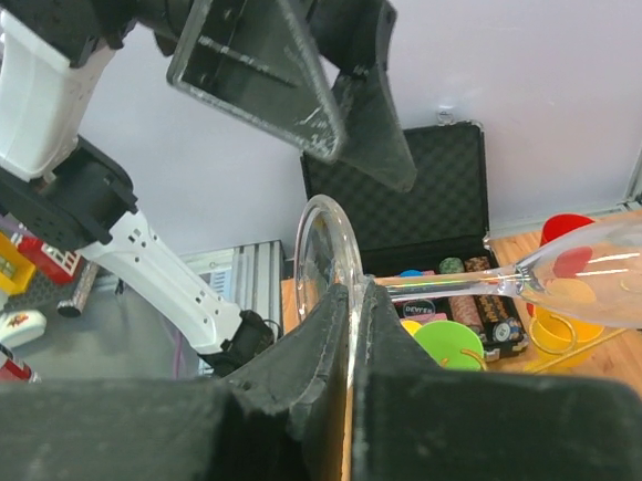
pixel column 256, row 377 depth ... 3 in.
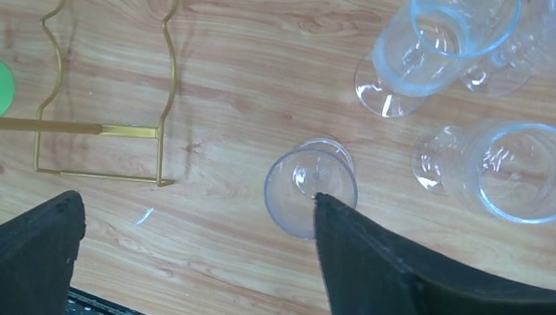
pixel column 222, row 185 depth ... 19 in.
